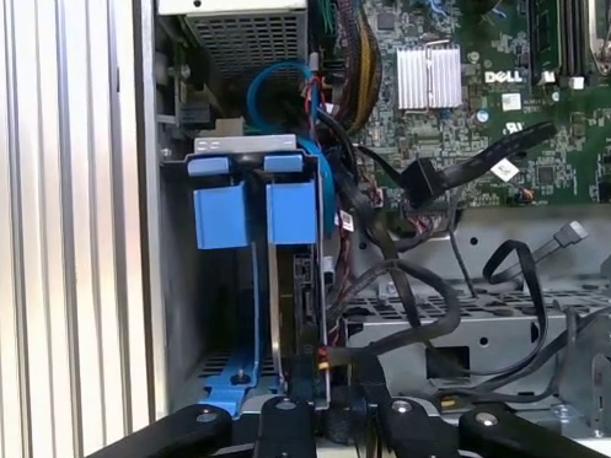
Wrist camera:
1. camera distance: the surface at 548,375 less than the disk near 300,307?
No.
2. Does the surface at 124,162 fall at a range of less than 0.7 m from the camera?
Yes.
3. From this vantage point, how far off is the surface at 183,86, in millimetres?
Roughly 227 mm.
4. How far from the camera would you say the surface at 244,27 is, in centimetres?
Roughly 21.3 cm.
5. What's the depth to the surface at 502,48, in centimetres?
Roughly 34.3 cm.
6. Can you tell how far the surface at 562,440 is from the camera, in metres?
Roughly 0.098 m.
